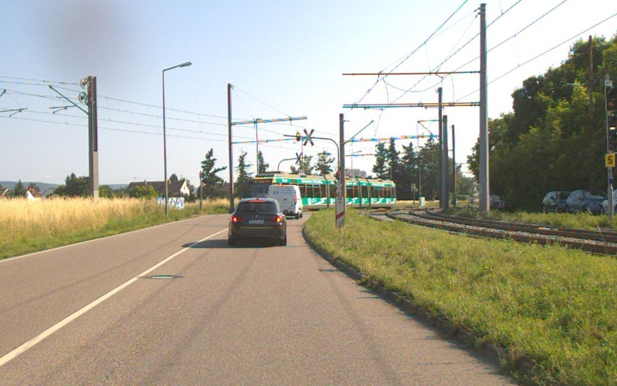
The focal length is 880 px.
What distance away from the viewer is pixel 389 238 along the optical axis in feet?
68.6

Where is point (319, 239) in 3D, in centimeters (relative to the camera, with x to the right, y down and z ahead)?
(31, 133, 2672)

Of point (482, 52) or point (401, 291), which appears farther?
point (482, 52)

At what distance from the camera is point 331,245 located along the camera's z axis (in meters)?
23.4

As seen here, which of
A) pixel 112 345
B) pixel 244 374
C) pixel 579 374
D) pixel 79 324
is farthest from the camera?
pixel 79 324

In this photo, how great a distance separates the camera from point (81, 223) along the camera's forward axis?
119 feet

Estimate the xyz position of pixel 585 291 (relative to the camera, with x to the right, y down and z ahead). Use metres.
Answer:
(2.83, 0.97, 9.25)

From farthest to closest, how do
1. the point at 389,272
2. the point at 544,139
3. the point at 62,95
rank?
the point at 544,139 → the point at 62,95 → the point at 389,272

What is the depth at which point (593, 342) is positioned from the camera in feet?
24.8

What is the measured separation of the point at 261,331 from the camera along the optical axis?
9.99 metres

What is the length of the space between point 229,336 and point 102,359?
1832 mm

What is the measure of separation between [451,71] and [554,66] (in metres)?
26.2

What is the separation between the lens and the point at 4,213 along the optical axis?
3218cm

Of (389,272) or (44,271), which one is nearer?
(389,272)

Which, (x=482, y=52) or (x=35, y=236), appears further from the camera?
(x=482, y=52)

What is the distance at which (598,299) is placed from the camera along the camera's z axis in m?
8.68

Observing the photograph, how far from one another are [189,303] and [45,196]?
30.3 meters

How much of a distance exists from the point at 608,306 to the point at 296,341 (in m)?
3.11

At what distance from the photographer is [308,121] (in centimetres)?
6719

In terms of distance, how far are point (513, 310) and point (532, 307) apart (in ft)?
0.69

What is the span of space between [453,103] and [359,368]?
1654 inches

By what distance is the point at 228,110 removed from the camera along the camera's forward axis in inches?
3040

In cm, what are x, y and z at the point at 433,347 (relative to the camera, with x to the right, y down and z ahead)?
(129, 152, 918)
